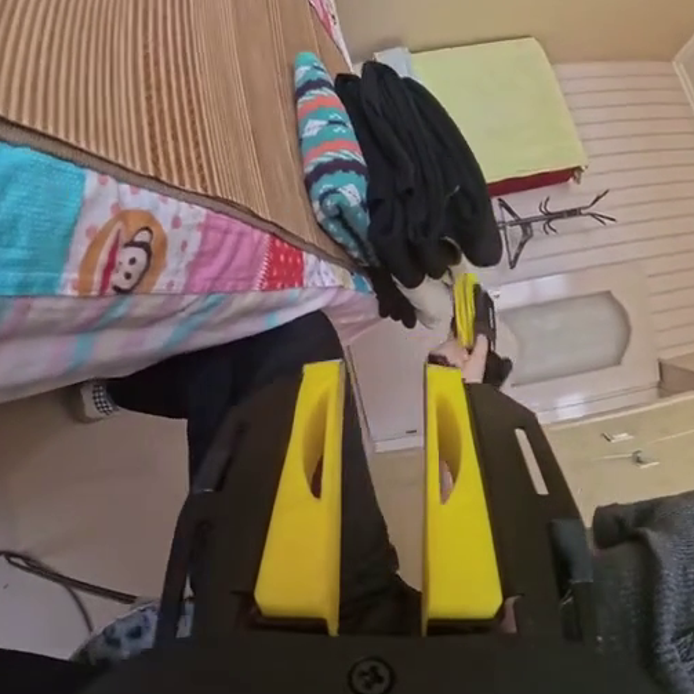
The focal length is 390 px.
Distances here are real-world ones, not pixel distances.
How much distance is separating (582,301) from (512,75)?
1.457 metres

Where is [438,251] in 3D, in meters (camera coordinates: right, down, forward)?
(0.150, -0.161, 0.630)

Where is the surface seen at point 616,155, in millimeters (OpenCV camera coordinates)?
(1716, -1305, 1985)

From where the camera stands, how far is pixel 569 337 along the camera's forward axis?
2.173 meters

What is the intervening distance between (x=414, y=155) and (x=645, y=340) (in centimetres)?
236.2

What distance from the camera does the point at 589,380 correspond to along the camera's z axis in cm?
215.3

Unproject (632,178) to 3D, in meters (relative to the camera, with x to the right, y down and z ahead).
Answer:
(1.830, -1.154, 1.977)

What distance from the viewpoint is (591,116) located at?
1989 mm

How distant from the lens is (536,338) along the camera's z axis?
2225 millimetres

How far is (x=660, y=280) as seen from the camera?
2004 mm

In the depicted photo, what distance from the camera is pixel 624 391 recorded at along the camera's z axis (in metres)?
2.097

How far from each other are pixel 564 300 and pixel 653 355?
0.745m

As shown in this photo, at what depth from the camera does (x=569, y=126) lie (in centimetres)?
181.3

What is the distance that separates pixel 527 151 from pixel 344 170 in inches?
74.31

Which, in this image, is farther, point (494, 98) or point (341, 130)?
point (494, 98)

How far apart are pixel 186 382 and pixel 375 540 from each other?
0.919 ft

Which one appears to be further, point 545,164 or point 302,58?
point 545,164

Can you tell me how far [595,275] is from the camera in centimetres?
209.7

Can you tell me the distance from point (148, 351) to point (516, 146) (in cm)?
225.2

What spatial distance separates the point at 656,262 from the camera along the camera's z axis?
200.0 centimetres
